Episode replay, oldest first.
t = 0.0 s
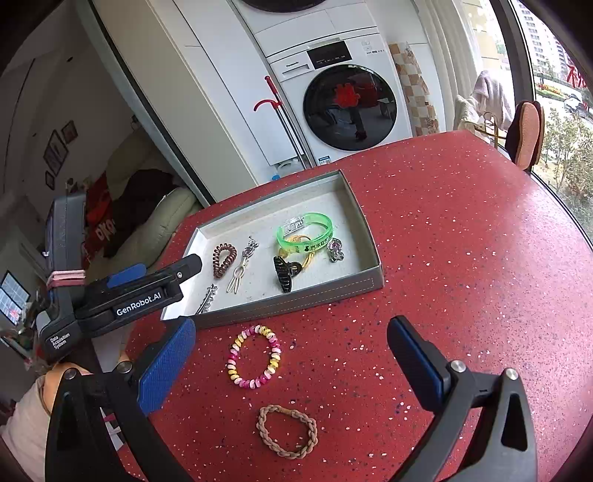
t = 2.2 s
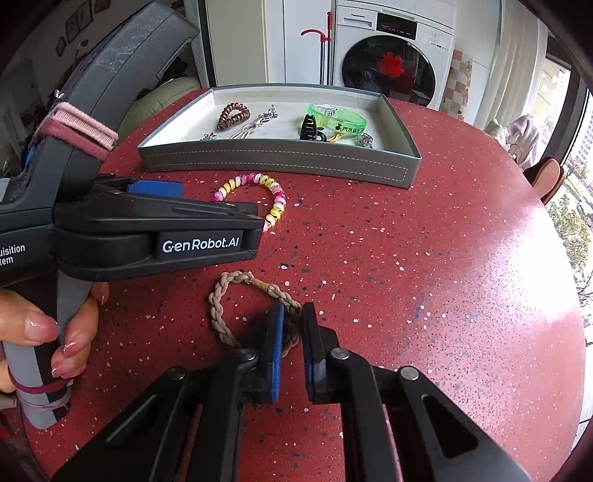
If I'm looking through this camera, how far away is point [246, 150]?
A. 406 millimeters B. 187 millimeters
B. 187 millimeters
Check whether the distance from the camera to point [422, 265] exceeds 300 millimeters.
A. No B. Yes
A. No
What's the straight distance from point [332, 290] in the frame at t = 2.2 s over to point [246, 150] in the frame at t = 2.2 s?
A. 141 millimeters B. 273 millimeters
A. 141 millimeters
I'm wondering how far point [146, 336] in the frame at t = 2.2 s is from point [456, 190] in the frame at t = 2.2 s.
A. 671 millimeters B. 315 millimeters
B. 315 millimeters
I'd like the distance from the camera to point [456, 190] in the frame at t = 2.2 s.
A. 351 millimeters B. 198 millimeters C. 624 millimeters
B. 198 millimeters
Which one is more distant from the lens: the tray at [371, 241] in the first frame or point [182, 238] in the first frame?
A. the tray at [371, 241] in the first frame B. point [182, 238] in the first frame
B. point [182, 238] in the first frame
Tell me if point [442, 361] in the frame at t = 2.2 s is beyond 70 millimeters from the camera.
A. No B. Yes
B. Yes
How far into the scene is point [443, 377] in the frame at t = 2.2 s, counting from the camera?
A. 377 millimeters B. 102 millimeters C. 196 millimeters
B. 102 millimeters
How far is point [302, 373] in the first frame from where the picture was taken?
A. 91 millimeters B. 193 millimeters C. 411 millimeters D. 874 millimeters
B. 193 millimeters
